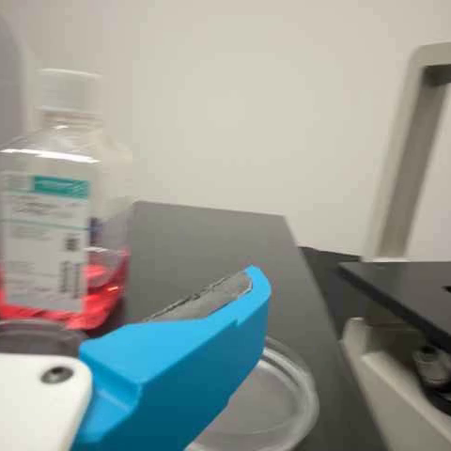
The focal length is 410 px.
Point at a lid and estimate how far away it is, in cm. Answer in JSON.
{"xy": [69, 91], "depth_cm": 26.2}
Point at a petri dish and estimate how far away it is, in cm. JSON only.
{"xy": [43, 337], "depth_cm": 26.5}
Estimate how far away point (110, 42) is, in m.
0.980
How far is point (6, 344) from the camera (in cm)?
25.7
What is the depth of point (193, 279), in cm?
39.4
